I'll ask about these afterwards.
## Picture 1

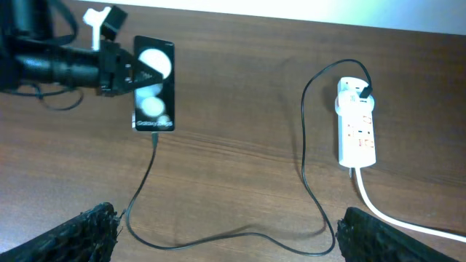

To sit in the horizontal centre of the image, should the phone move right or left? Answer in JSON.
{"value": "right"}
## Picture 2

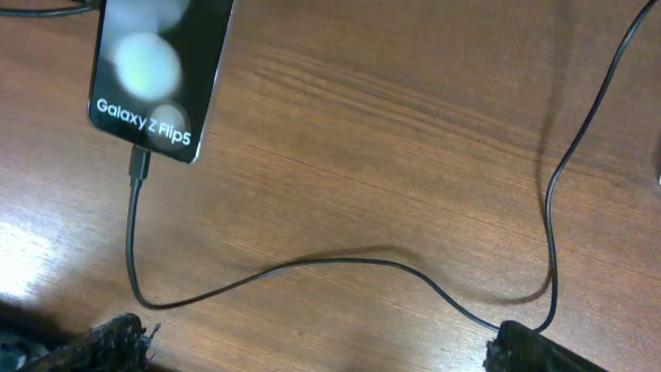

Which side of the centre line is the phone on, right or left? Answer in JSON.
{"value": "left"}
